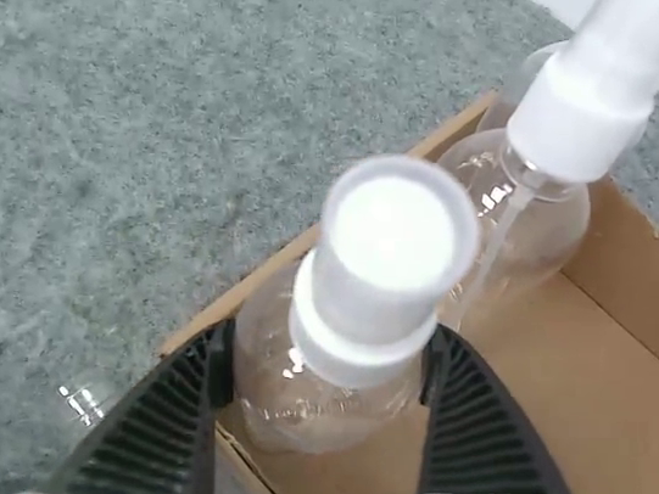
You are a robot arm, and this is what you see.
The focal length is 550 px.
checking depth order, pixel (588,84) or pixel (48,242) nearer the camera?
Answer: pixel (588,84)
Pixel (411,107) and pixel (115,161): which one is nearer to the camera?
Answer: pixel (115,161)
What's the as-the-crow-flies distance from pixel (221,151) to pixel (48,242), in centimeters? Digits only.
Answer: 10.0
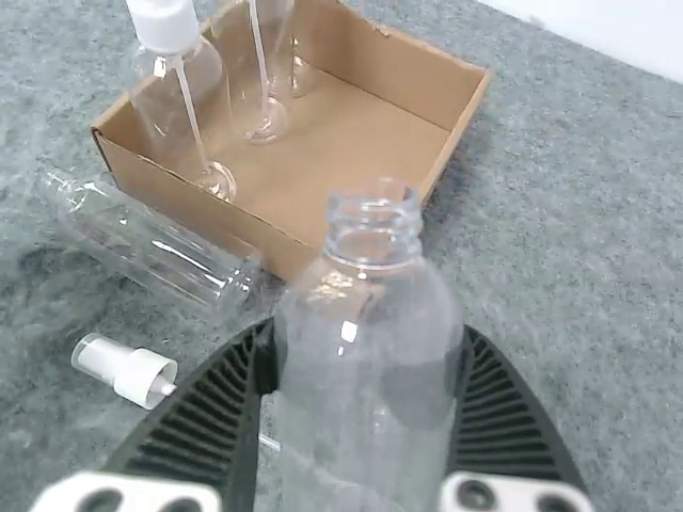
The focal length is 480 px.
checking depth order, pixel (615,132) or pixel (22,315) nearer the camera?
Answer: pixel (22,315)
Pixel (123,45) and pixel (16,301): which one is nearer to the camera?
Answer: pixel (16,301)
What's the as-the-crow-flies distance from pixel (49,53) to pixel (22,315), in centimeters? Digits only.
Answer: 19.3
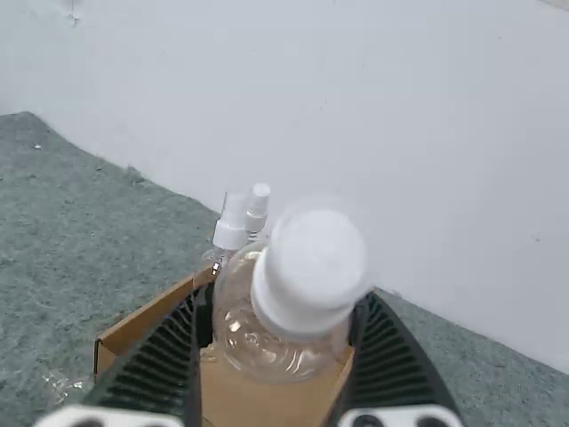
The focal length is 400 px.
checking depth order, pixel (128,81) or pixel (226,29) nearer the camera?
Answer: pixel (226,29)
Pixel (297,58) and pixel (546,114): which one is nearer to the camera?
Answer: pixel (546,114)
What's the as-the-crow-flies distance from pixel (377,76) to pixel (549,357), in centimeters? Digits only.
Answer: 37.8
